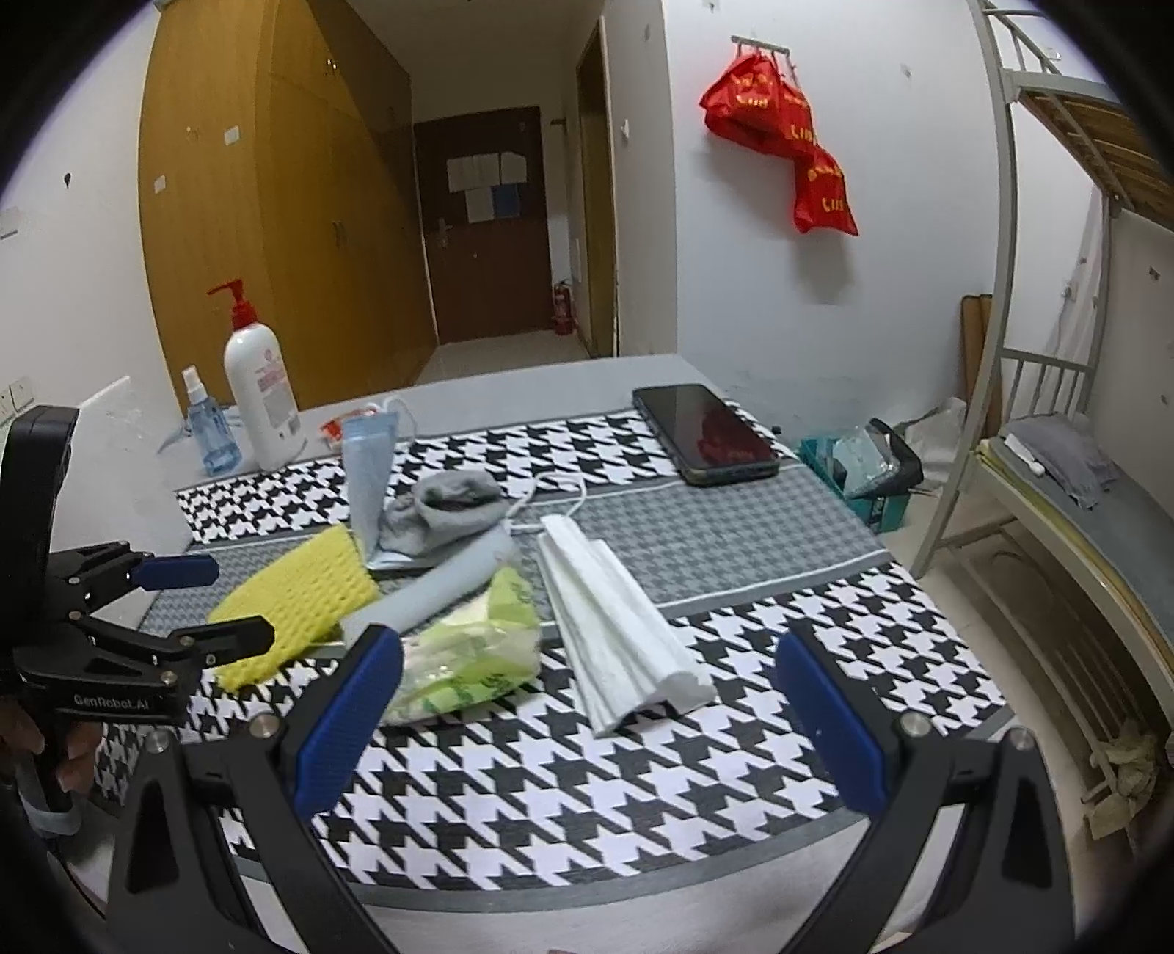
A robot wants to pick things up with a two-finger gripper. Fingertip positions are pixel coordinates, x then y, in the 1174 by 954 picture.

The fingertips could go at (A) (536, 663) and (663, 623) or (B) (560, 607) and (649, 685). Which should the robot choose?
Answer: A

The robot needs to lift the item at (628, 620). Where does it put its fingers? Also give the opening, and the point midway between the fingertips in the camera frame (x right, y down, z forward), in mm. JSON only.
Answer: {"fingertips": [[529, 652], [660, 610]], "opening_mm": 65, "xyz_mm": [4, 61, 203]}

